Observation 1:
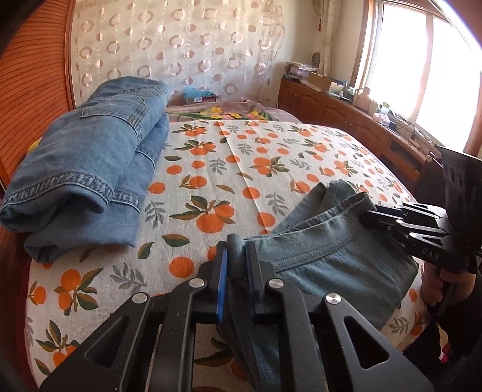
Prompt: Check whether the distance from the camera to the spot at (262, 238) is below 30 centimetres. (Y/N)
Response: Y

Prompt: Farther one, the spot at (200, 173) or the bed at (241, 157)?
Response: bed at (241, 157)

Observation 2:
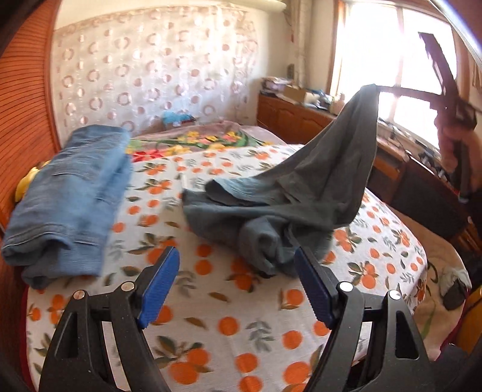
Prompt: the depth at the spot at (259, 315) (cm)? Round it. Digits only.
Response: 16

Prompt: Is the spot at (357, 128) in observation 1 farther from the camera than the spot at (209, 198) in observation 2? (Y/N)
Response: Y

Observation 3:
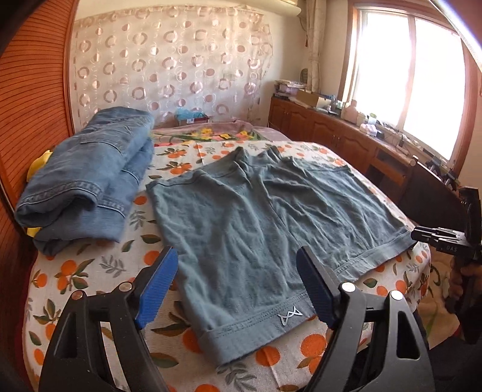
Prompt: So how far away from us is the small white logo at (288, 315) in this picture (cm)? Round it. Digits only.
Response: 15

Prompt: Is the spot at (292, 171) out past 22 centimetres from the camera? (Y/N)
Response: Y

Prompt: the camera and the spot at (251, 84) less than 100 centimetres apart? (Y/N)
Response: N

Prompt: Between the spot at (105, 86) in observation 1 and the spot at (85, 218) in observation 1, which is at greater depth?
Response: spot at (105, 86) in observation 1

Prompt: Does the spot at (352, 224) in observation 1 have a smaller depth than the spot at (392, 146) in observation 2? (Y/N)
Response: Y

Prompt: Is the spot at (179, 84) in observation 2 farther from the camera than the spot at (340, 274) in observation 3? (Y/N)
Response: Y

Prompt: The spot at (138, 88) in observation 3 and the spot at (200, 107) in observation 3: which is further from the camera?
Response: spot at (200, 107) in observation 3

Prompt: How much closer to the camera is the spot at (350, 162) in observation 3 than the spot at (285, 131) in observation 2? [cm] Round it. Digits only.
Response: 51

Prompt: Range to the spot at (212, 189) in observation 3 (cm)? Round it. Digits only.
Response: 28

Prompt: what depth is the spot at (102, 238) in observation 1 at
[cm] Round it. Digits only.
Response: 12

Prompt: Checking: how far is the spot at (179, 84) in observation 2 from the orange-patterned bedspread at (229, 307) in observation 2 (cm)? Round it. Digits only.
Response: 214

